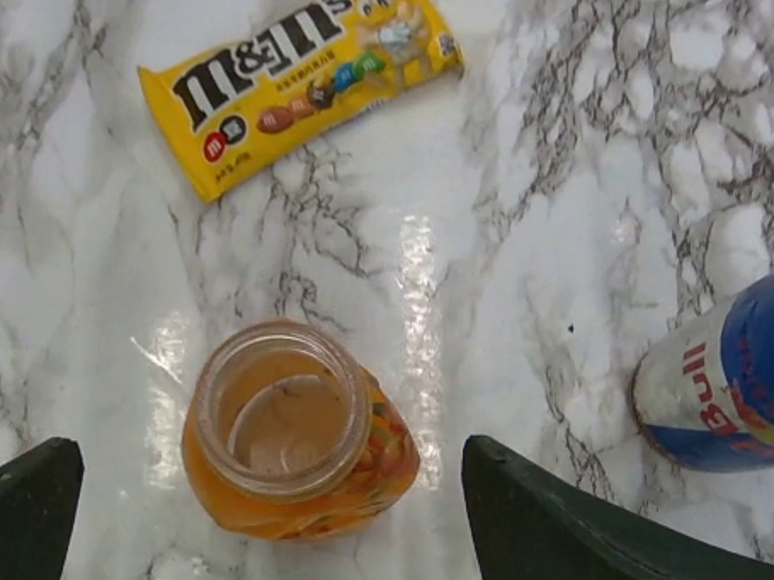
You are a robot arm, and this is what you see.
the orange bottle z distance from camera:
15 centimeters.
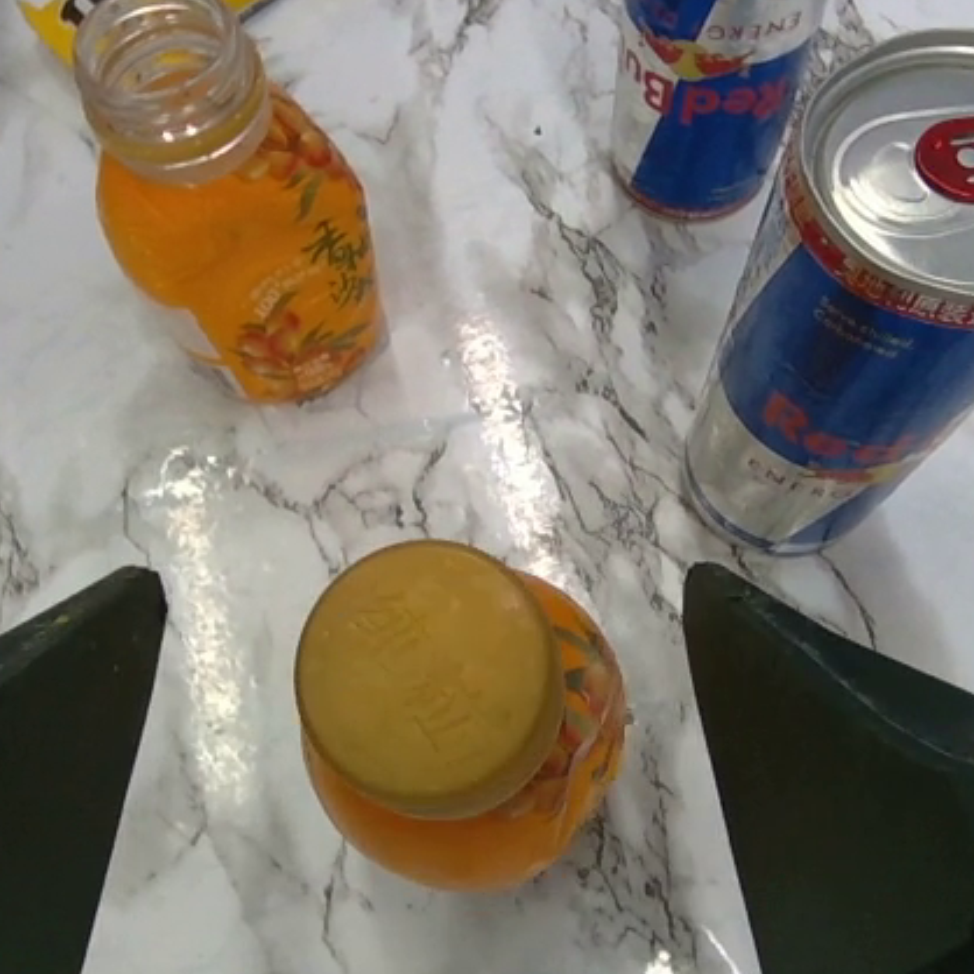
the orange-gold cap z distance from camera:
13 centimeters.
